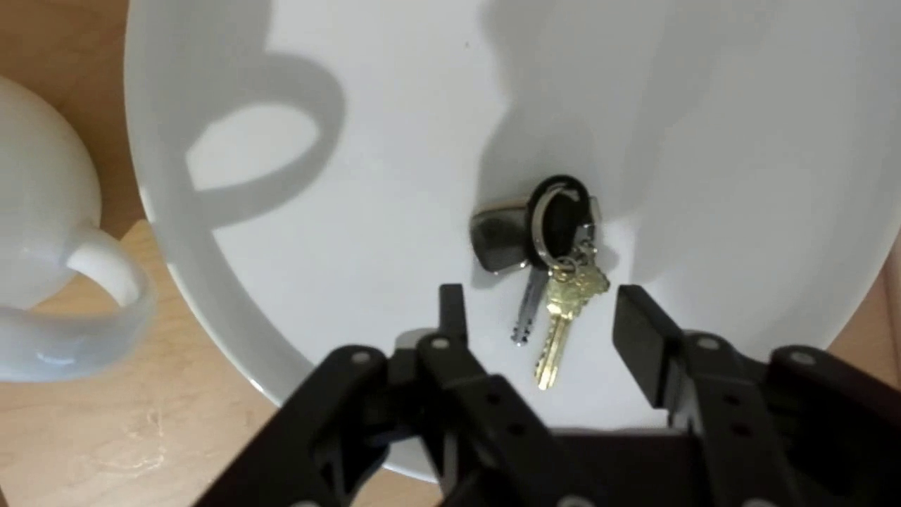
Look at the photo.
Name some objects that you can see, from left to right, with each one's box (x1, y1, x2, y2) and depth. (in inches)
white mug: [0, 77, 155, 382]; 6.0 in
white plate: [125, 0, 901, 428]; 7.2 in
key ring with keys: [531, 183, 576, 273]; 7.3 in

